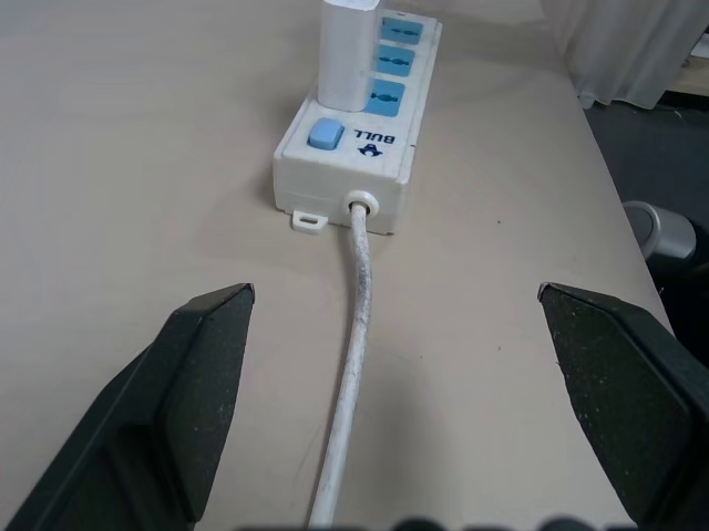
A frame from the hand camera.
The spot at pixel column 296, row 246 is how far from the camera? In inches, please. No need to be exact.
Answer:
7 inches
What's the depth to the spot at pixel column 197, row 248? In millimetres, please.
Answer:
181 millimetres
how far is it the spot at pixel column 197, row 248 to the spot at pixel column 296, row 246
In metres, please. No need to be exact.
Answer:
0.04 metres
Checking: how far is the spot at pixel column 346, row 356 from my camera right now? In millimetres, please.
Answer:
154 millimetres
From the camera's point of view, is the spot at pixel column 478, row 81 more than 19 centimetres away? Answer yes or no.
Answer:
Yes
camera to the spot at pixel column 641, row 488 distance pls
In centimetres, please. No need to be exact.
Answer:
7 centimetres
